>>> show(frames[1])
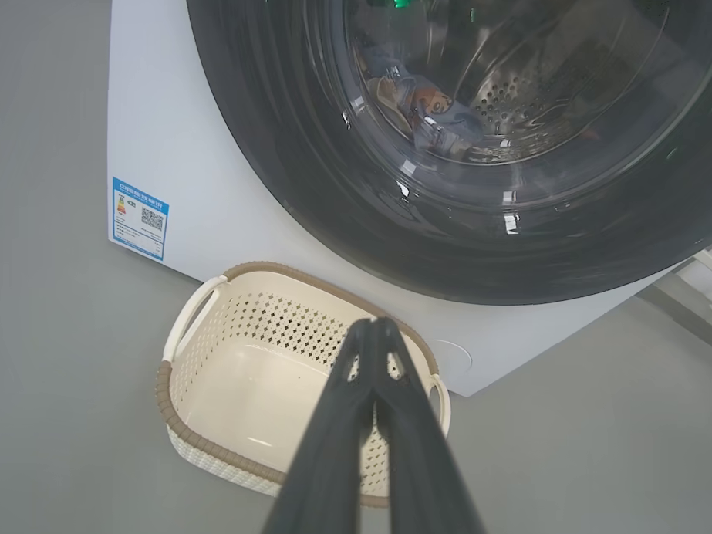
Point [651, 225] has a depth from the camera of 30 centimetres.
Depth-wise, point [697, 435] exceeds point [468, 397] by 22 centimetres.
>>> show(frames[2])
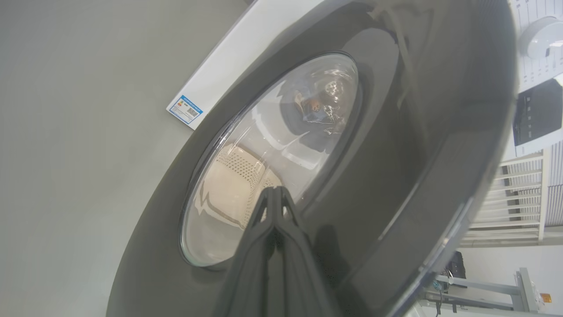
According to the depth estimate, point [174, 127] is 64 centimetres from the camera.
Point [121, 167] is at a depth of 52 centimetres.
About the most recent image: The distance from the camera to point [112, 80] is 56 centimetres.
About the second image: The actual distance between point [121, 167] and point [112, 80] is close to 24 centimetres.
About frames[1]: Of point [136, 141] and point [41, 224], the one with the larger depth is point [41, 224].
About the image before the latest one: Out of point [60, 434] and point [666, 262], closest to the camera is point [666, 262].
